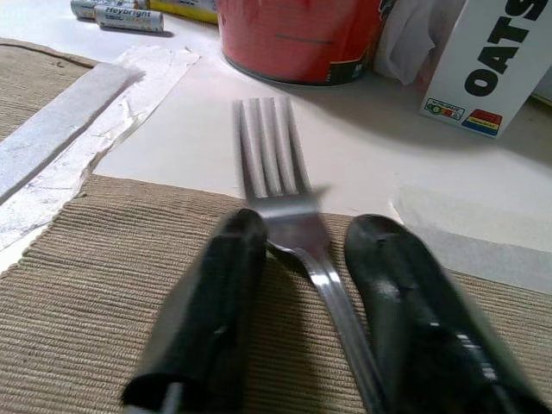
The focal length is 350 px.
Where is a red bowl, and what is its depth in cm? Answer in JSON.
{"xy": [297, 39], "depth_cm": 19.3}
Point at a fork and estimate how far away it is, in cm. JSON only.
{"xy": [273, 178], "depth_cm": 13.8}
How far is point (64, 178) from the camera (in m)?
0.128
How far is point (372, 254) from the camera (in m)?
0.090
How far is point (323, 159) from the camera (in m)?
0.155
